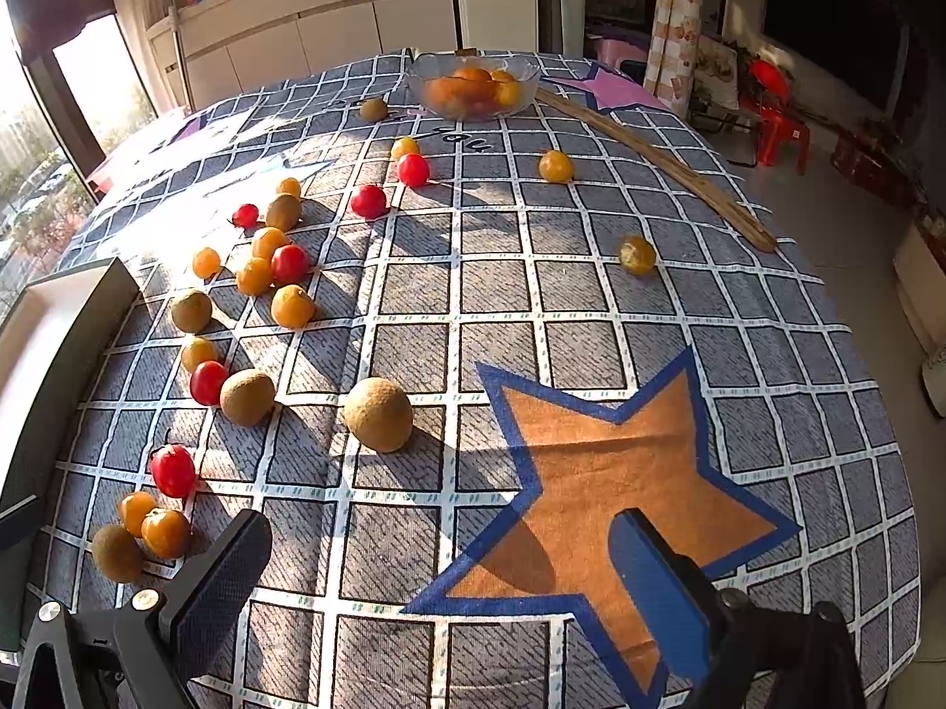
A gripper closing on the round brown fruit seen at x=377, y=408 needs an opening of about 1.1 inches.
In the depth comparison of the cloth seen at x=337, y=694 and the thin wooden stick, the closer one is the cloth.
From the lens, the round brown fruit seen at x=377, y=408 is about 5.6 inches away.
